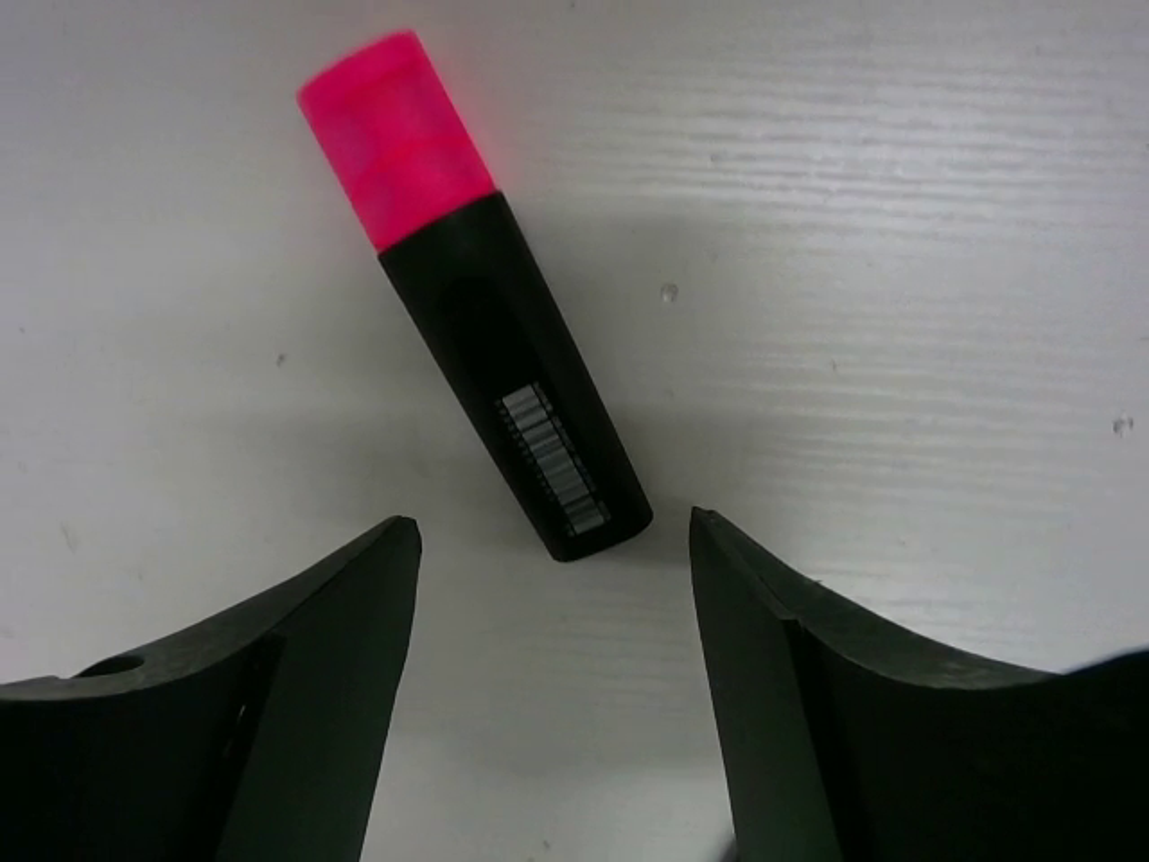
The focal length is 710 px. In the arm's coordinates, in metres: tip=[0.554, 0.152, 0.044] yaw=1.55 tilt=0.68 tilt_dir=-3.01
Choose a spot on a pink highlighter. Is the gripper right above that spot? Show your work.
Pink highlighter: pixel (456, 259)
Spot straight below the gripper: (553, 527)
Offset right in the picture ~ -0.015 m
Offset up in the picture ~ 0.055 m
Picture right, in the arm's axes = (cos(yaw), sin(yaw)) = (cos(1.55), sin(1.55)) = (0.021, 1.000)
Picture up, in the arm's axes = (-sin(yaw), cos(yaw)) = (-1.000, 0.021)
Move = offset right * picture right + offset up * picture up = -0.015 * (0.021, 1.000) + 0.055 * (-1.000, 0.021) = (-0.055, -0.014) m
Target = tip + move = (0.554, 0.152) + (-0.055, -0.014) = (0.499, 0.138) m
Length of the move = sqrt((-0.055)**2 + (-0.014)**2) = 0.057 m
Lined up (within 0.02 m)? 0.057 >= 0.02, so no
